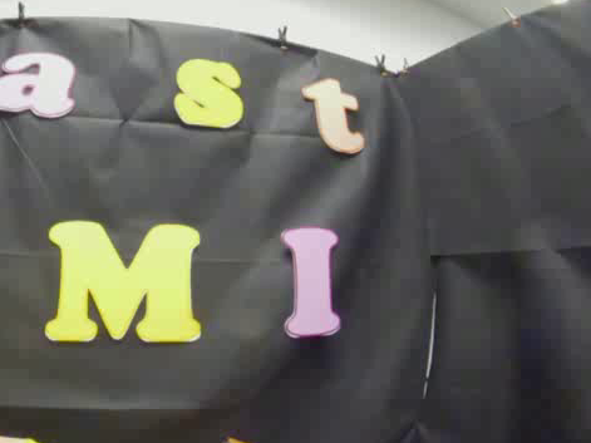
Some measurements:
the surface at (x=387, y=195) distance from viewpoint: 115.3 centimetres.
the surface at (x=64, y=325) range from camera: 70.8 centimetres.
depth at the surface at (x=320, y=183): 106.9 centimetres.
